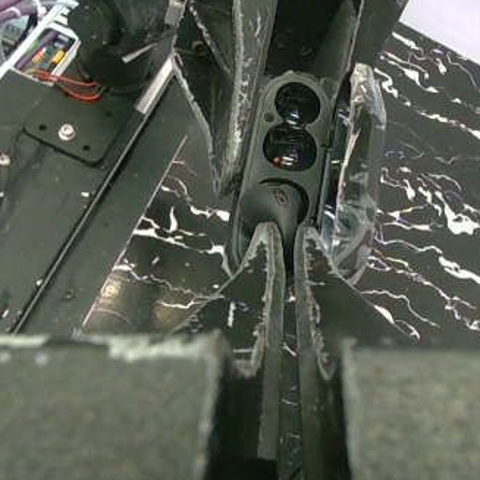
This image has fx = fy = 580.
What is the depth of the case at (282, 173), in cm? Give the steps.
Physical size ≈ 2.3 cm
Opposite edges: (247, 165), (325, 183)
Size in the image = √((325 − 247)² + (183 − 165)²) = 80 px
Distance = focal length × physical size / size in the image = 580 × 2.3 / 80 = 16.7 cm
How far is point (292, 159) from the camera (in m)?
0.174
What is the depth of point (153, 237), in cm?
48.3
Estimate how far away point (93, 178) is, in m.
0.487
